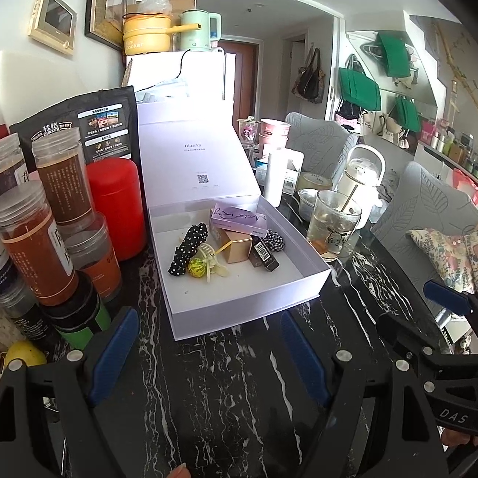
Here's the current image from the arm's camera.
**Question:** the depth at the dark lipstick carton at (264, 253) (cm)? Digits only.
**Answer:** 33.7

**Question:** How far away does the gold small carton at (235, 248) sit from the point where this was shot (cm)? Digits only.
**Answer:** 34.0

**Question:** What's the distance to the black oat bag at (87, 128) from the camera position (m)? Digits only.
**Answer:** 0.307

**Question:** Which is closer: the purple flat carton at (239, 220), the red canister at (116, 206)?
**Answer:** red canister

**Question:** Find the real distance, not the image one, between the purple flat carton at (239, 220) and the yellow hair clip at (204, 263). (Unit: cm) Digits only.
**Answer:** 8.6

